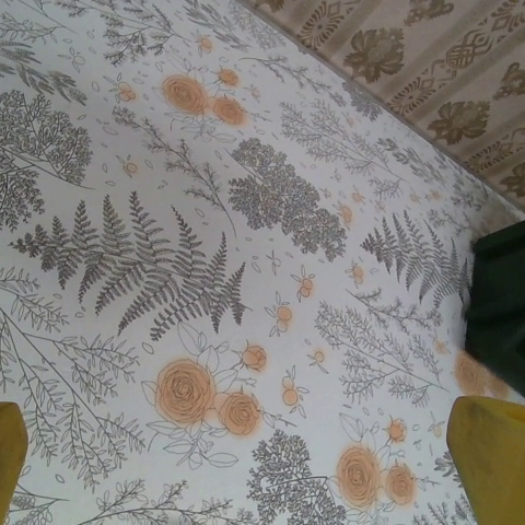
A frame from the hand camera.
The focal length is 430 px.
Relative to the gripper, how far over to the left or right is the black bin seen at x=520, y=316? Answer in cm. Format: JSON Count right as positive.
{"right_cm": 25.2}

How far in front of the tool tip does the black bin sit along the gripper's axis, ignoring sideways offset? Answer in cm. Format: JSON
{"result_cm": 24.2}

